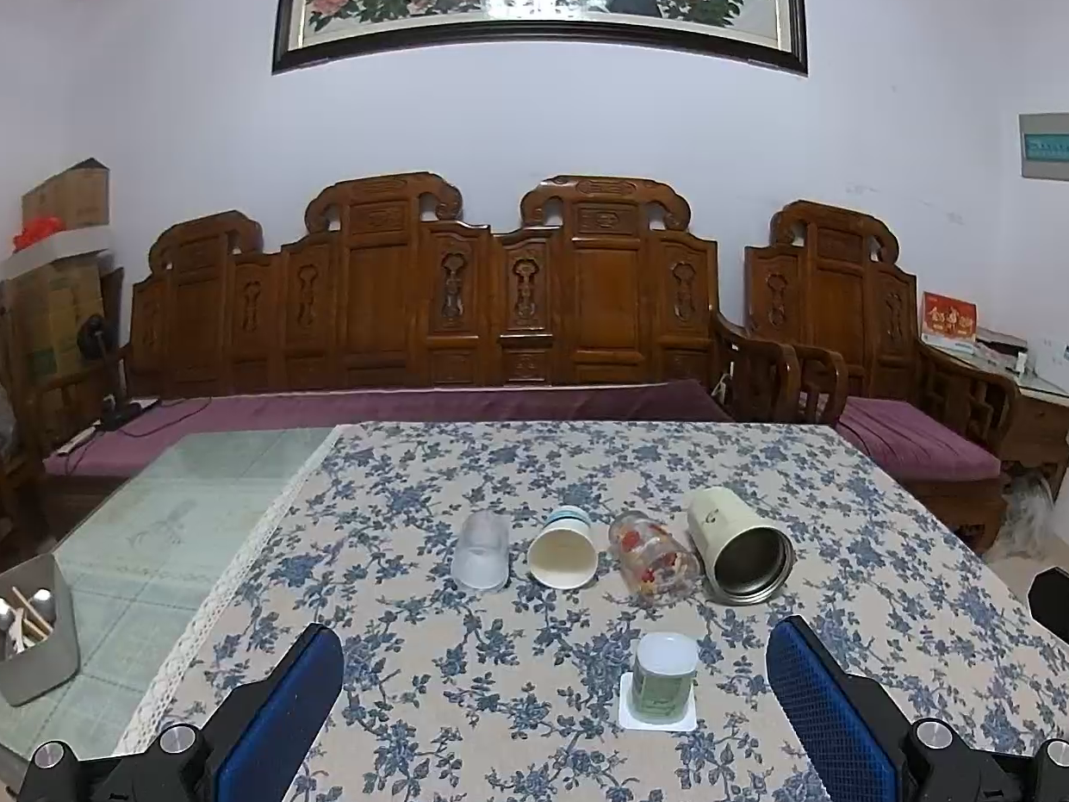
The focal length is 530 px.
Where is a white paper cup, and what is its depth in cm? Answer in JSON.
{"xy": [564, 553], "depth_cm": 53.8}
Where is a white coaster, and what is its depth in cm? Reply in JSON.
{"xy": [631, 720], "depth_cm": 39.3}
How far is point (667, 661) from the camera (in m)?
0.38
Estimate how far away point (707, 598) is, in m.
0.53
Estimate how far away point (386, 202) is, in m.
1.46
